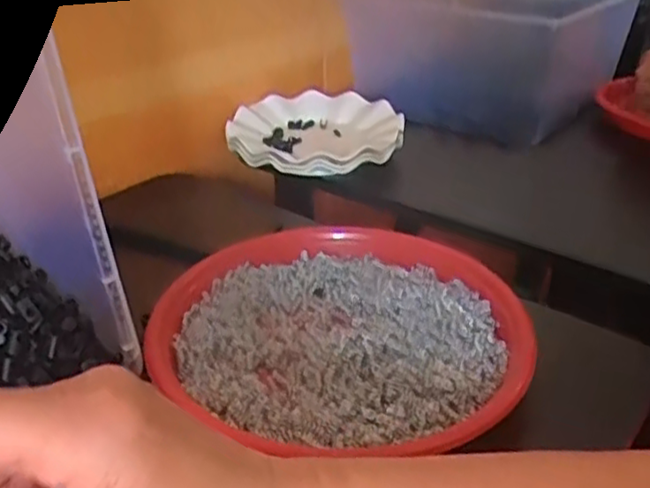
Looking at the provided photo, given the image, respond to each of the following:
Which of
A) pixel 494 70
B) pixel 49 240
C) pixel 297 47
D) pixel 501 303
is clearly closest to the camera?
pixel 49 240

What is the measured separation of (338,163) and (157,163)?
7.03 inches

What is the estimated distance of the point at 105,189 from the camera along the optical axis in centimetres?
68.4

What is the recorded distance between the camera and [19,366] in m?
0.398

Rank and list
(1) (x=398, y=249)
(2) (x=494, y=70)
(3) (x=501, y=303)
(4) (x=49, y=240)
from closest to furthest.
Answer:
(4) (x=49, y=240), (3) (x=501, y=303), (1) (x=398, y=249), (2) (x=494, y=70)

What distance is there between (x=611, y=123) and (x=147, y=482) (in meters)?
0.713

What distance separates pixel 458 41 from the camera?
0.745 m

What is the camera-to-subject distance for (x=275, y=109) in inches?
30.32

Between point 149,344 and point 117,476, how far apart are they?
0.211 metres

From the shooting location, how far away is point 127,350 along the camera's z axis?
1.357ft

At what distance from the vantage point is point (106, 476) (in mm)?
204

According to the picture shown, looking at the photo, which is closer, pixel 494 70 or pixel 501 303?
pixel 501 303

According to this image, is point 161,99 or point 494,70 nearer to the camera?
point 161,99

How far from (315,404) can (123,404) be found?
0.651 feet

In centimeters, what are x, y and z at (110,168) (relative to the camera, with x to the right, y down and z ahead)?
(-20.9, -7.4, 67.3)

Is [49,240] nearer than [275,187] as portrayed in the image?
Yes

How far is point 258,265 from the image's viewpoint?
518mm

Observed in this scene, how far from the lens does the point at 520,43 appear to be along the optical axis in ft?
2.150

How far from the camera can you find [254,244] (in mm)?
520

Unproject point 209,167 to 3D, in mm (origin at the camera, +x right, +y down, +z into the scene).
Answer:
(-116, -77, 695)

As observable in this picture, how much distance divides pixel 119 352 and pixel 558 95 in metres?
0.607

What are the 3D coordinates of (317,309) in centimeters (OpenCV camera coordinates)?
(-0.5, 4.6, 48.4)

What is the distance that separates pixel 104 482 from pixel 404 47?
2.234ft
